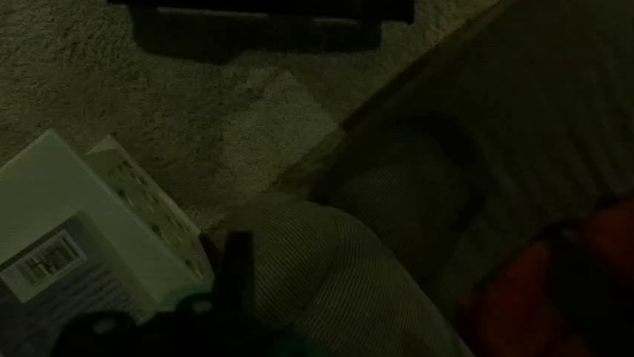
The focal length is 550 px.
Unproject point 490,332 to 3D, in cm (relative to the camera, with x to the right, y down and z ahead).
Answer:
(28.3, 25.2, 90.0)

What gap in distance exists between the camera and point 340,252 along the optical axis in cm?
71.2

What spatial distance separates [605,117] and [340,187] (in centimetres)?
51.6

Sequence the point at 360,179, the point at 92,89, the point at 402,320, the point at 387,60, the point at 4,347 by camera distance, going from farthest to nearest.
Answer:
the point at 387,60
the point at 92,89
the point at 360,179
the point at 402,320
the point at 4,347

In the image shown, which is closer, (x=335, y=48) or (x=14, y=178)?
(x=14, y=178)

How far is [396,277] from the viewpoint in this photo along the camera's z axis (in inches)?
27.69

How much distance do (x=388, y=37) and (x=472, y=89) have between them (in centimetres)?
44.5

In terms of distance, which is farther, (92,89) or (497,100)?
(92,89)

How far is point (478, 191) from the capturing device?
941 millimetres

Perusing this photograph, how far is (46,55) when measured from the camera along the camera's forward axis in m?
1.117

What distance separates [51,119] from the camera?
3.697 ft

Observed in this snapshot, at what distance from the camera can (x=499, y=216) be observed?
0.959 metres

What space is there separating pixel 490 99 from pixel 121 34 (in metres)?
0.755

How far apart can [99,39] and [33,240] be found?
82.5cm

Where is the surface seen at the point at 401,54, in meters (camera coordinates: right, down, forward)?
(0.205, -0.301, 1.346)

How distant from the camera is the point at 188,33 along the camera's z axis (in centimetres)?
118.5

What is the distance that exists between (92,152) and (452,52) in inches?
27.45

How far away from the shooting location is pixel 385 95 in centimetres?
133.4

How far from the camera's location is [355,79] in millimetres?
1314

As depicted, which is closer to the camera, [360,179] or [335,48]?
[360,179]

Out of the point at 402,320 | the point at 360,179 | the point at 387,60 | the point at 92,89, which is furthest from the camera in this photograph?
the point at 387,60

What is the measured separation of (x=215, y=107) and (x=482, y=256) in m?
0.645

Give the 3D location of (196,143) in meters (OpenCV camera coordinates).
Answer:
(-0.268, -0.078, 1.209)
